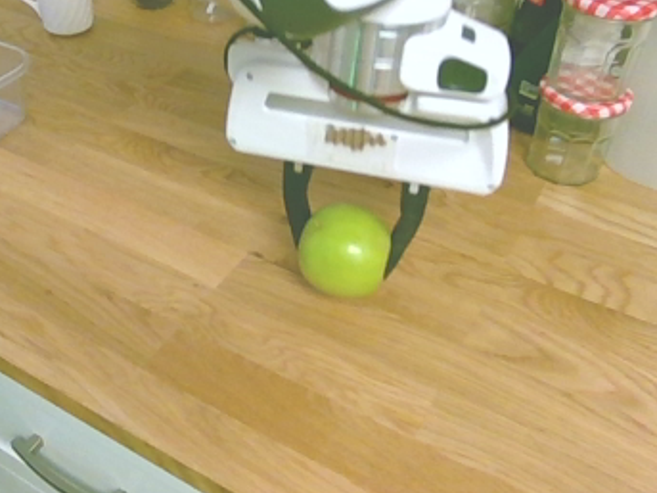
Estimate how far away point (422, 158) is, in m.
0.522
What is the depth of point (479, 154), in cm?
50.8
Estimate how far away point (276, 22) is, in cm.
38.9
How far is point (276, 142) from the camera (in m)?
0.548
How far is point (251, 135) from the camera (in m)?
0.550
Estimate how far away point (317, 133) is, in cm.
53.4
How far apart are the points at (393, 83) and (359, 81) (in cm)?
2.2
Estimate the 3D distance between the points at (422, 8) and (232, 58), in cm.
14.4
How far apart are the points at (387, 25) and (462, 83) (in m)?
0.062
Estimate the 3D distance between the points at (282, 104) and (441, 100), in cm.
11.1
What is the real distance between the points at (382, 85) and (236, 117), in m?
0.117
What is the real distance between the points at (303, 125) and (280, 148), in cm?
2.7
